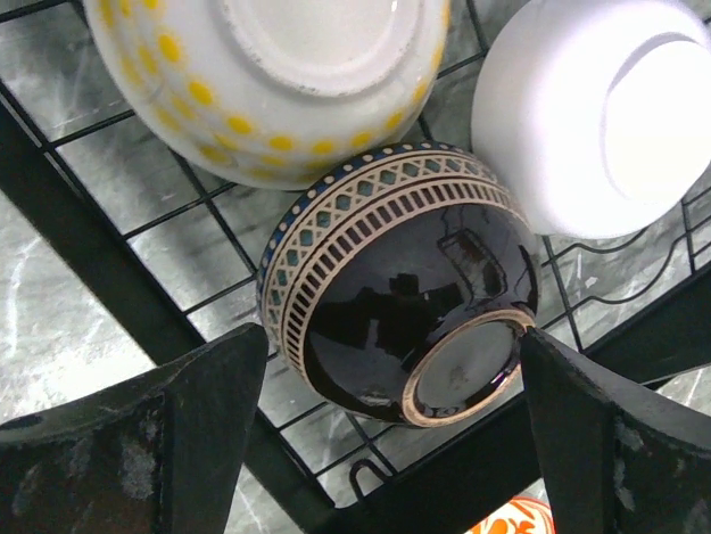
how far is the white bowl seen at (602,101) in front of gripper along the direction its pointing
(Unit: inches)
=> 3.3 in
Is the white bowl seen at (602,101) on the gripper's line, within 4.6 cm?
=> no
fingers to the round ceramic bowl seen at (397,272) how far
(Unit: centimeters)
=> 2.0 cm
